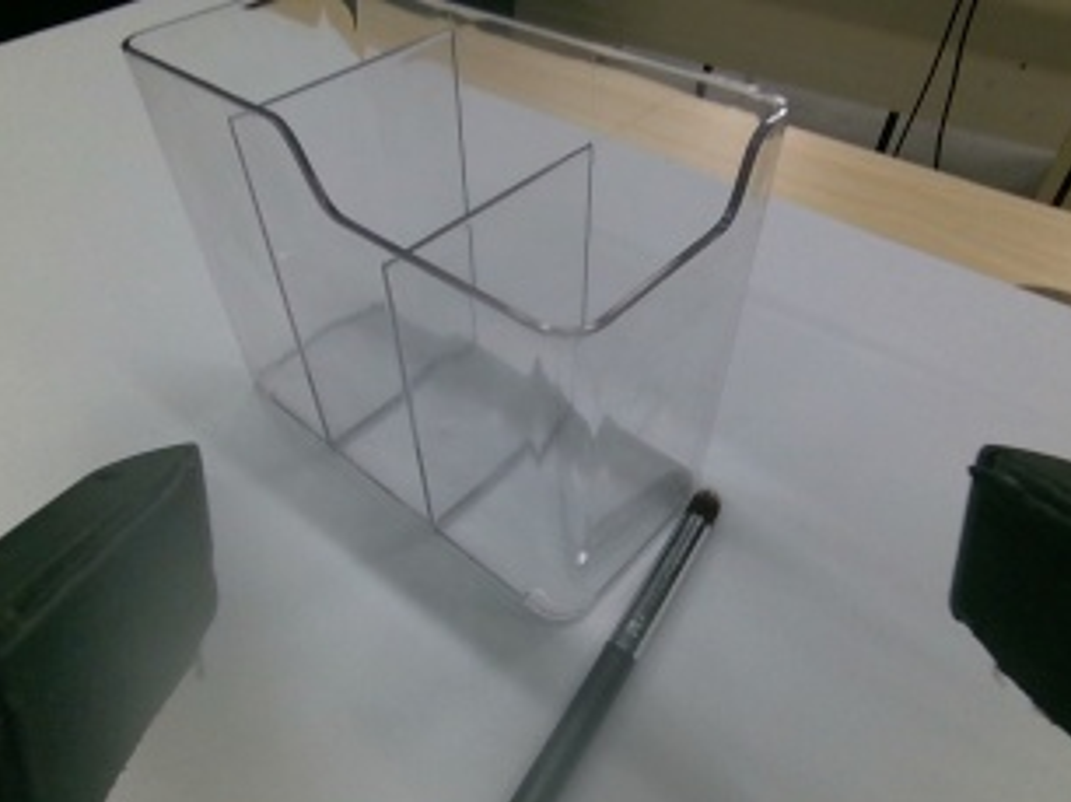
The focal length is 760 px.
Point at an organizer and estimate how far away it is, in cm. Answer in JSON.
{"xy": [477, 239], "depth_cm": 16.1}
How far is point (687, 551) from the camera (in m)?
0.182
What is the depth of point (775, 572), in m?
0.179
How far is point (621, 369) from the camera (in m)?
0.124
